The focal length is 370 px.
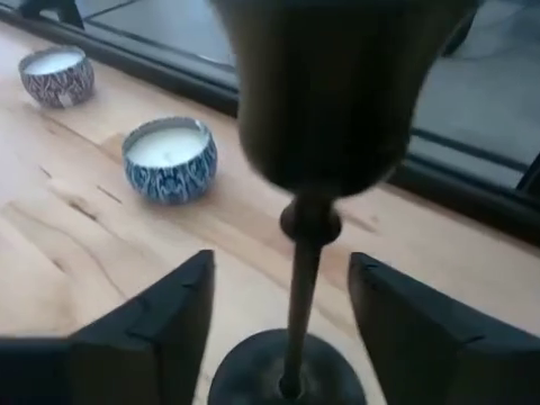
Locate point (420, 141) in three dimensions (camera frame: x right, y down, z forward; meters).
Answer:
(0.687, -0.283, 1.726)

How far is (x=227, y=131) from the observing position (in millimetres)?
305

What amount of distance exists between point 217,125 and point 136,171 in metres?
0.106

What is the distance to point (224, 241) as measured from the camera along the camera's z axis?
0.224 meters

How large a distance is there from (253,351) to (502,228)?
0.170 m

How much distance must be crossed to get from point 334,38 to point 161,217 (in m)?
0.213

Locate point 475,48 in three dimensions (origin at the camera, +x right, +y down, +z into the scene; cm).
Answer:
(130.7, -98.2, 240.8)

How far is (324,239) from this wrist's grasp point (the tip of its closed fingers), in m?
0.039

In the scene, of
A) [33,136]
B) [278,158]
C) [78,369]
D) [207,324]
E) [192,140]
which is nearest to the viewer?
[78,369]

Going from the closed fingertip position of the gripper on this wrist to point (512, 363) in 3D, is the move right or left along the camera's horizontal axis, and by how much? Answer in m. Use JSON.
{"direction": "right", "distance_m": 0.029}

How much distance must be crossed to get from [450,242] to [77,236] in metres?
0.230

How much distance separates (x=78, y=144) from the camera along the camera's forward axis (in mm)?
293

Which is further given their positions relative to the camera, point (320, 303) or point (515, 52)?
point (515, 52)

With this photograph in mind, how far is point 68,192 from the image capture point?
0.829ft

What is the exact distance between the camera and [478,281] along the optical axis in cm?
20.5

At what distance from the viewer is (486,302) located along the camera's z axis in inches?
7.76

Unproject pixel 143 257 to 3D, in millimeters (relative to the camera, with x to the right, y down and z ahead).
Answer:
(-76, 33, 215)

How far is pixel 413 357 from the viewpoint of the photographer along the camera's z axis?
0.243ft

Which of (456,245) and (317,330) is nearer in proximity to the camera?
(317,330)

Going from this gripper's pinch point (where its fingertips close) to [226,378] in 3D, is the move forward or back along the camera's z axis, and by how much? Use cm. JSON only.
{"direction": "forward", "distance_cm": 4.9}

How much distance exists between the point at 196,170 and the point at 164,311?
0.168 m

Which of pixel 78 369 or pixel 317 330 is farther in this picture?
pixel 317 330

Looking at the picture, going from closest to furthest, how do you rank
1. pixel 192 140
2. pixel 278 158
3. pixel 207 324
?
pixel 278 158 → pixel 207 324 → pixel 192 140

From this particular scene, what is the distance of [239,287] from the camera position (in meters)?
0.202

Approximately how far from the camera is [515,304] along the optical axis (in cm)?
19.6

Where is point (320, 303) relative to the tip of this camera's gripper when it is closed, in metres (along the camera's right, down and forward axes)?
(0.023, 0.035, 0.086)

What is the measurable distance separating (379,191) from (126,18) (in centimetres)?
329.6
